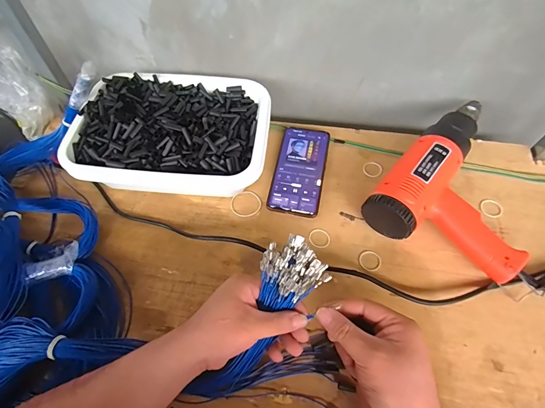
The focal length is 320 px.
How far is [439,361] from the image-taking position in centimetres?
39.8

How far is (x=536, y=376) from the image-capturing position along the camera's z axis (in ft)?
1.288

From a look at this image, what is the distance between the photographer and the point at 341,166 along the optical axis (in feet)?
1.777

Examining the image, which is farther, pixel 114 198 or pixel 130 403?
pixel 114 198

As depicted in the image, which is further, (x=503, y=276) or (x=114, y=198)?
(x=114, y=198)

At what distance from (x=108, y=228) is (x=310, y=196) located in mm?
315

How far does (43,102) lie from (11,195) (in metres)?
0.207

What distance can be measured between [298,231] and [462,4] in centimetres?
38.3

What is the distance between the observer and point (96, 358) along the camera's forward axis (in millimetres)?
359

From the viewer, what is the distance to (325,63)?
564 millimetres

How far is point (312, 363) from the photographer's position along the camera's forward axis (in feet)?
1.269

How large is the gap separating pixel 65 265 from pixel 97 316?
8.1cm

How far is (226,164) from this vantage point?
0.453 meters

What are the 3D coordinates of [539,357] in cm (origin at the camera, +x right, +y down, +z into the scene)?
(30.5, 17.7, 40.3)

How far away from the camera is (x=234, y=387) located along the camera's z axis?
1.197 ft

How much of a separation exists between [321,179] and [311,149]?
0.194 feet

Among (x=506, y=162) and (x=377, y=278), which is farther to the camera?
(x=506, y=162)

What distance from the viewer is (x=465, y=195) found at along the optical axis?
51.7 centimetres

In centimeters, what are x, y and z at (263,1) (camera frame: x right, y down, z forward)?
(-1.5, -30.3, 48.4)

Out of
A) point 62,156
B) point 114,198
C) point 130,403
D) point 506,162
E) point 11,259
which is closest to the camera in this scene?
point 130,403

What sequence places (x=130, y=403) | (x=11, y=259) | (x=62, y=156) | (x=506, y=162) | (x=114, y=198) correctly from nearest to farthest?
(x=130, y=403), (x=11, y=259), (x=62, y=156), (x=114, y=198), (x=506, y=162)

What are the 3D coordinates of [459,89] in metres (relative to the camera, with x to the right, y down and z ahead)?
(0.304, -0.190, 0.562)

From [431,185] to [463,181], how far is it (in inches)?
4.90
